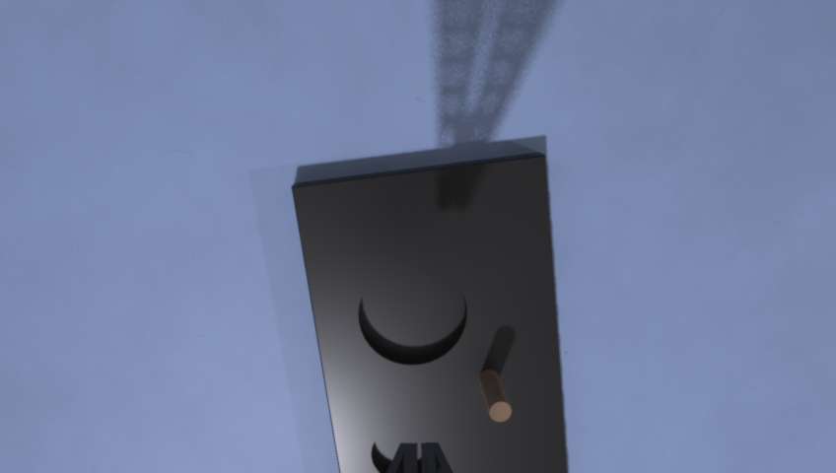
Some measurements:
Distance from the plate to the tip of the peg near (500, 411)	2.4cm
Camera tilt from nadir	14 deg
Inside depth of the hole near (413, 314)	0.6cm
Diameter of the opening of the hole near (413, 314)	3.8cm
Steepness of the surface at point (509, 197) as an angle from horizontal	0 deg
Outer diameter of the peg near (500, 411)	0.7cm
